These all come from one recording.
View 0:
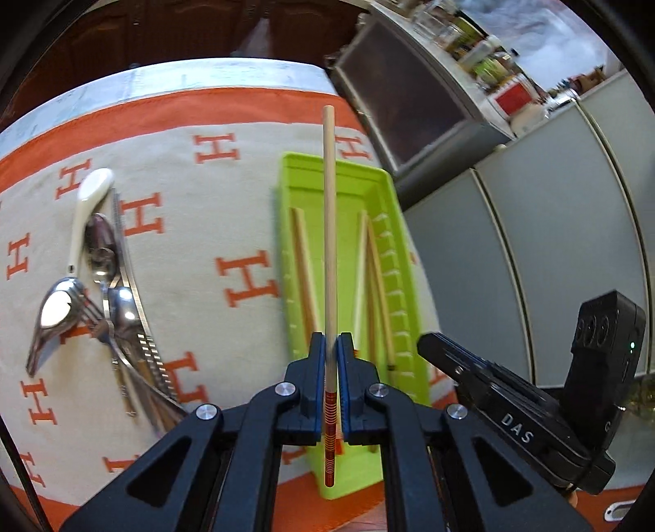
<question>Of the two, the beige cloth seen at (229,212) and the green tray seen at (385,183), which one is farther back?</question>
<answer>The green tray</answer>
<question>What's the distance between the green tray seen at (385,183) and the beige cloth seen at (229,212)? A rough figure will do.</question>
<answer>16 centimetres</answer>
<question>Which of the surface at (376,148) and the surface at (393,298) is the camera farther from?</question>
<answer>The surface at (376,148)</answer>
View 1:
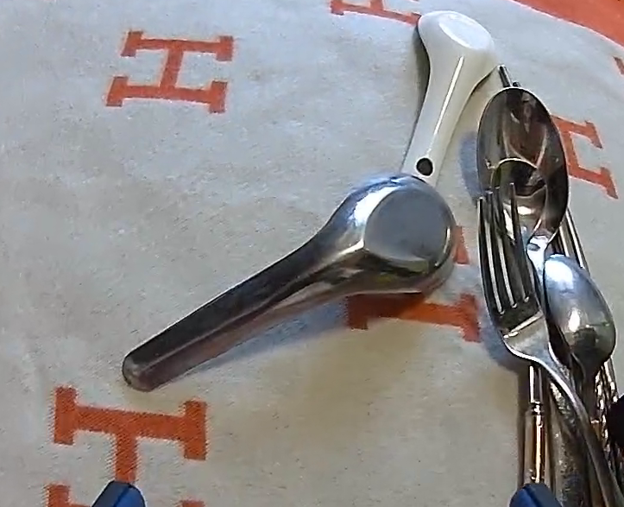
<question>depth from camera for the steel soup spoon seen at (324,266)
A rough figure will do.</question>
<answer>15 centimetres</answer>
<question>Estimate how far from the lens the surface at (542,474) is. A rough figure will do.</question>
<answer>15 centimetres</answer>
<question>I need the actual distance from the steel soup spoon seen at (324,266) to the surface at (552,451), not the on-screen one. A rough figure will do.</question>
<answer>10 centimetres</answer>
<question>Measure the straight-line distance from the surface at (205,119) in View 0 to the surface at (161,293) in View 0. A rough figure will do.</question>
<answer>20 centimetres</answer>
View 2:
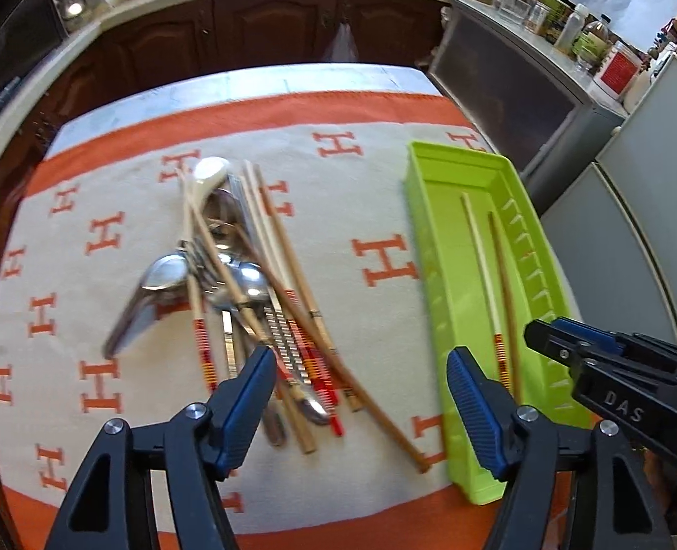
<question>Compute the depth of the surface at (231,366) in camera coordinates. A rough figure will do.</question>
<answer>20 centimetres</answer>
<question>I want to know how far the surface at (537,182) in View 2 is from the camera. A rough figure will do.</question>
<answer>59 centimetres</answer>
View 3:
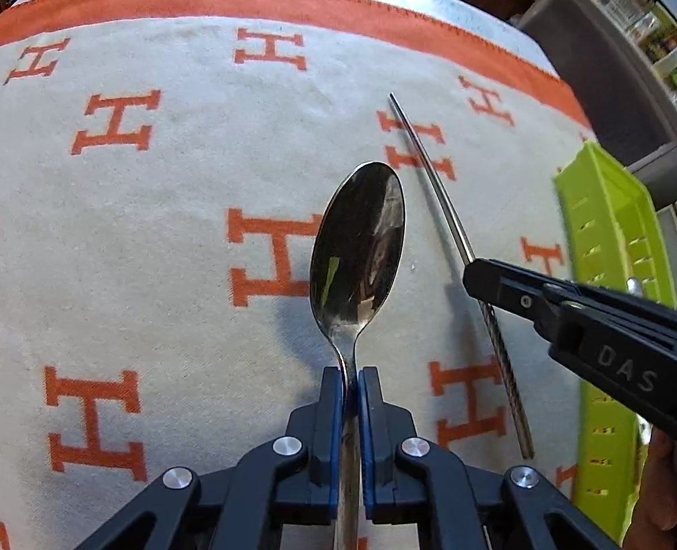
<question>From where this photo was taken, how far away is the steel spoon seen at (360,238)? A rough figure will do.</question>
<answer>12 centimetres</answer>
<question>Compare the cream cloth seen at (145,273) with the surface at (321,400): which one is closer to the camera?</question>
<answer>The surface at (321,400)</answer>
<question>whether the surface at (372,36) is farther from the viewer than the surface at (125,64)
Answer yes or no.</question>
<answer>Yes</answer>
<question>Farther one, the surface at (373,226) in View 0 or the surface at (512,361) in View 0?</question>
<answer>The surface at (512,361) in View 0</answer>
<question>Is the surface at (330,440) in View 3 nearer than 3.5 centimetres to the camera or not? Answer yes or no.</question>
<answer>No</answer>
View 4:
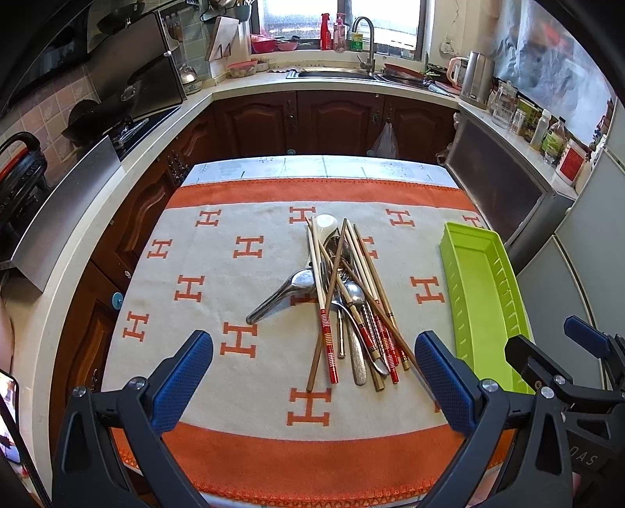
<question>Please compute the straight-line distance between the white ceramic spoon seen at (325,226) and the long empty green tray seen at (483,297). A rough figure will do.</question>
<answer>28 centimetres</answer>
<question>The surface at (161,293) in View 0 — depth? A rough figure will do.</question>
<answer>18 centimetres</answer>
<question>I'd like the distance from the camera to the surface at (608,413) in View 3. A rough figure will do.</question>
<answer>16 centimetres</answer>
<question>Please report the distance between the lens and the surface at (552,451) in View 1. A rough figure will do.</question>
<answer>15 centimetres</answer>
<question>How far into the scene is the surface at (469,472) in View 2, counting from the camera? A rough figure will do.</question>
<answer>15 centimetres</answer>
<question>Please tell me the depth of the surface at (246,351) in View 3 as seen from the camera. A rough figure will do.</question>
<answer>14 centimetres</answer>
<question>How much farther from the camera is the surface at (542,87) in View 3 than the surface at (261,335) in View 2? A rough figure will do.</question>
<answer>10 centimetres</answer>
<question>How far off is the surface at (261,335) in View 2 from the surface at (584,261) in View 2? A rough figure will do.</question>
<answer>66 centimetres</answer>
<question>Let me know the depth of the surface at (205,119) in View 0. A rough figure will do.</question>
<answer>23 centimetres</answer>
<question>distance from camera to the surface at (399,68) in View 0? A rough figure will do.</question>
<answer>52 centimetres</answer>
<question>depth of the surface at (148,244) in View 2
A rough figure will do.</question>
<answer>24 centimetres</answer>
